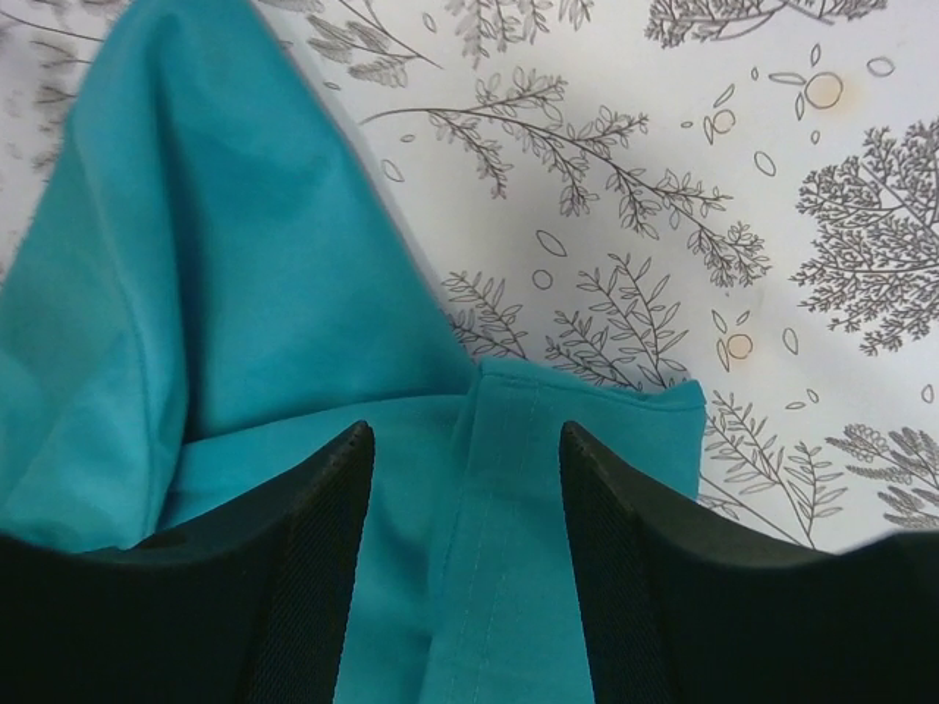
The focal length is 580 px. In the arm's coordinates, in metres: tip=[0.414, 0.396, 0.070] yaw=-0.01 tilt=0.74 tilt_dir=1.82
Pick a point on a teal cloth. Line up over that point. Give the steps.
Teal cloth: at (216, 301)
Where the gripper would land: (480, 414)
Gap right in the picture ≈ -0.091 m
Gap up in the picture ≈ 0.031 m
Picture right, in the arm's axes = (cos(yaw), sin(yaw)) = (cos(-0.01), sin(-0.01)) = (1.000, -0.010)
Picture up, in the arm's axes = (-sin(yaw), cos(yaw)) = (0.010, 1.000)
Move = gap right × picture right + gap up × picture up = -0.091 × (1.000, -0.010) + 0.031 × (0.010, 1.000) = (-0.091, 0.032) m
Goal = tip + move = (0.414, 0.396) + (-0.091, 0.032) = (0.323, 0.428) m
Length of the move = √((-0.091)² + 0.032²) = 0.096 m
Lined up before moving (within 0.02 m)? 0.096 ≥ 0.02, so no
